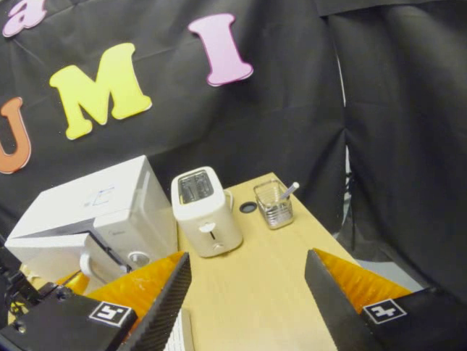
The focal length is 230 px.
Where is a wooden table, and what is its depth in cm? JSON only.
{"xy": [258, 333], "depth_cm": 31.8}
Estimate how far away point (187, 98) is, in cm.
77.7
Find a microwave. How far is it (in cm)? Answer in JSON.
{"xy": [102, 207], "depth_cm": 40.6}
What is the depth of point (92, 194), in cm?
46.8
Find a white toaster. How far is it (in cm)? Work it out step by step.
Pixel: (203, 210)
Edge pixels: (177, 221), (231, 204)
Apparent size = √((231 − 177)² + (221 − 204)²) = 57 px
Real size ≈ 12.5 cm
Distance from the camera = focal length × real size ÷ apparent size = 230 × 12.5 ÷ 57 = 50.4 cm
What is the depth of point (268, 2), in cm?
68.4
